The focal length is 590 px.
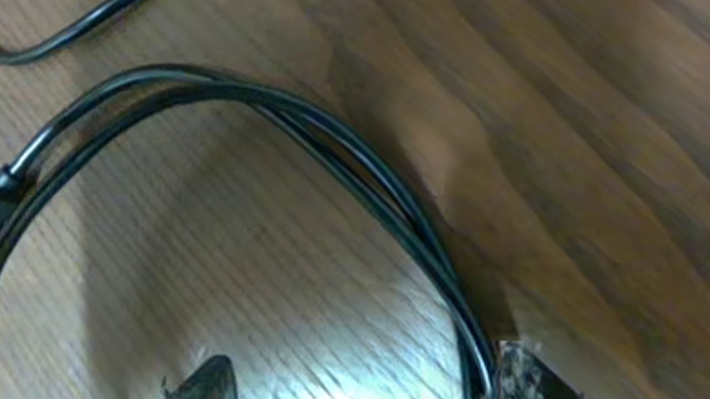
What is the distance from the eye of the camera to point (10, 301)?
18.4cm

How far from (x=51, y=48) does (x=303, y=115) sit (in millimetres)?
89

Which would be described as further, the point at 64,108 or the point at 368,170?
the point at 64,108

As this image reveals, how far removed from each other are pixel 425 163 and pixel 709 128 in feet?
0.187

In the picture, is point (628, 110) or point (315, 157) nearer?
point (628, 110)

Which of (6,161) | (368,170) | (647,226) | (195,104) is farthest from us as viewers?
(6,161)

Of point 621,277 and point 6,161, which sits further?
point 6,161

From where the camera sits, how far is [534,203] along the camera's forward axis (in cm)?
12.6

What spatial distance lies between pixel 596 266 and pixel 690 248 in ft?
0.058

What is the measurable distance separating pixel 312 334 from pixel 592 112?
0.081 meters

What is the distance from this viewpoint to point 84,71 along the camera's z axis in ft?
0.575

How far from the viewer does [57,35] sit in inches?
6.92

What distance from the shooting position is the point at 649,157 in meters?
0.118

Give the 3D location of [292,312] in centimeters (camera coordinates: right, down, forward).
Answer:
(-1.6, 2.8, 14.7)

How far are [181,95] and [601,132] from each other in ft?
0.347

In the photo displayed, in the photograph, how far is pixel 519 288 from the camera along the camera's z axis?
12.6cm

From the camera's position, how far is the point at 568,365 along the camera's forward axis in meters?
0.122

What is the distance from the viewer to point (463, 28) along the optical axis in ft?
0.436

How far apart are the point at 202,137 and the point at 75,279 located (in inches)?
2.38

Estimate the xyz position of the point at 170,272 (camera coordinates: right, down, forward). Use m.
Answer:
(-0.050, 0.020, 0.161)

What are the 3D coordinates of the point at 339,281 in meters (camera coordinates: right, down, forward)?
(-0.004, 0.020, 0.142)

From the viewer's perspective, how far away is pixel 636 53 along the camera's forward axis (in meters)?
0.119

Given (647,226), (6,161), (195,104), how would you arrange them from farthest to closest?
1. (6,161)
2. (195,104)
3. (647,226)
